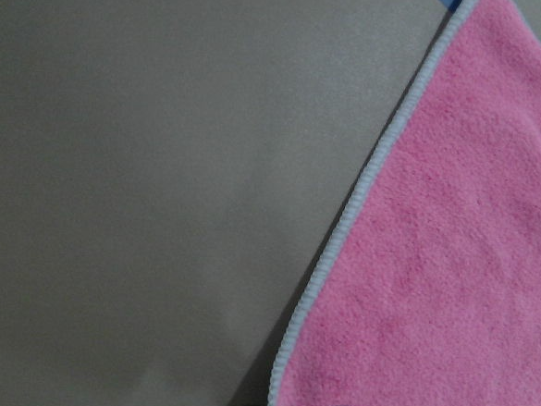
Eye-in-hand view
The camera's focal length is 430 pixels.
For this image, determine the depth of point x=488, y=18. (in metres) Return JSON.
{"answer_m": 0.210}
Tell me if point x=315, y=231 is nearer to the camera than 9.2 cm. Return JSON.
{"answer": false}
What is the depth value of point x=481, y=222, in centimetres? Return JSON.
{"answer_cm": 20.5}
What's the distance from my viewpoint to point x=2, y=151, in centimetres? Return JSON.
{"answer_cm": 13.4}
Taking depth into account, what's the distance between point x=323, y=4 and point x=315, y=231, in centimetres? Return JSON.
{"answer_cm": 9.5}
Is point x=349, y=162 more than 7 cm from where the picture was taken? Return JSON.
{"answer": true}
